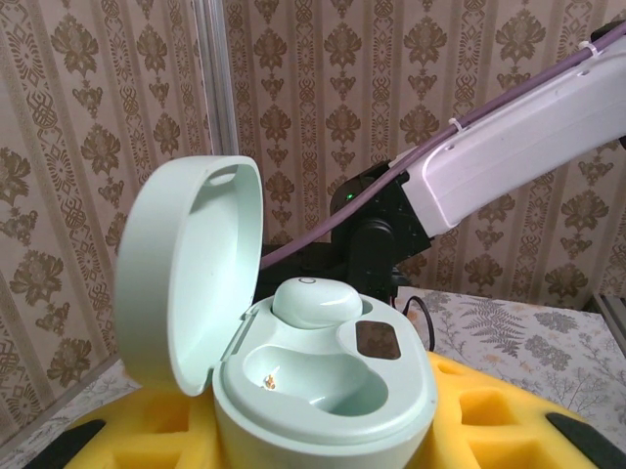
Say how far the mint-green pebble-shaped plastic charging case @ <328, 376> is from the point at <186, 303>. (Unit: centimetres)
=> 3.5
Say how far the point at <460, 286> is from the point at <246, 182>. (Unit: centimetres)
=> 73.3
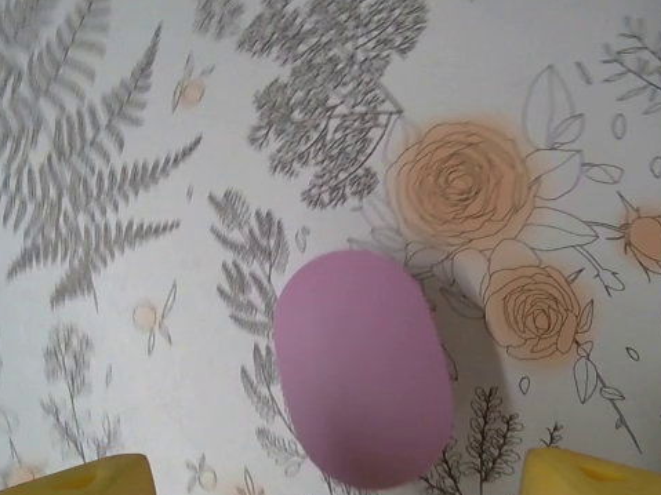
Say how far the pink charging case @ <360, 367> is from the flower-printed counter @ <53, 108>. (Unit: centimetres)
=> 13.9
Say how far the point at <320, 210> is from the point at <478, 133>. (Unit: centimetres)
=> 5.2
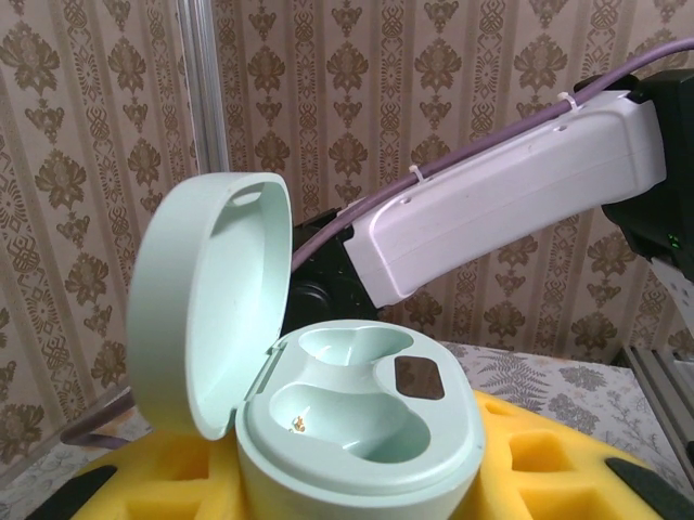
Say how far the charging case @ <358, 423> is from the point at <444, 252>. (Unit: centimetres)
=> 18.4
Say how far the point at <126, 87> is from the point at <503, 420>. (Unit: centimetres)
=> 68.5
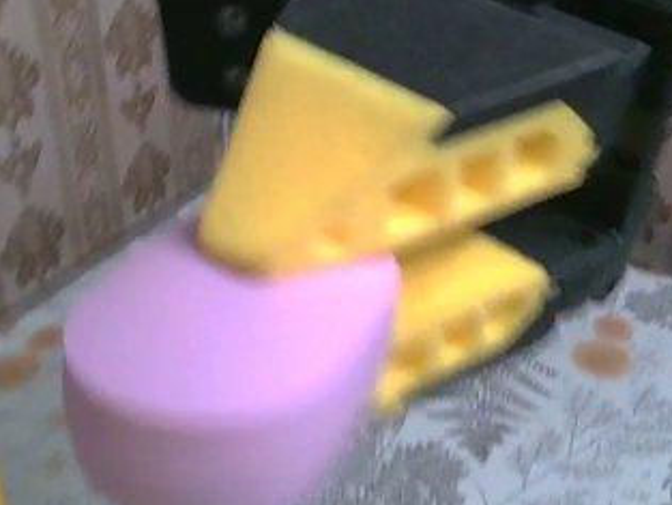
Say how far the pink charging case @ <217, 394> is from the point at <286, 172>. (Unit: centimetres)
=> 3.5
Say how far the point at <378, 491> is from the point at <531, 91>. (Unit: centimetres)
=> 40.3
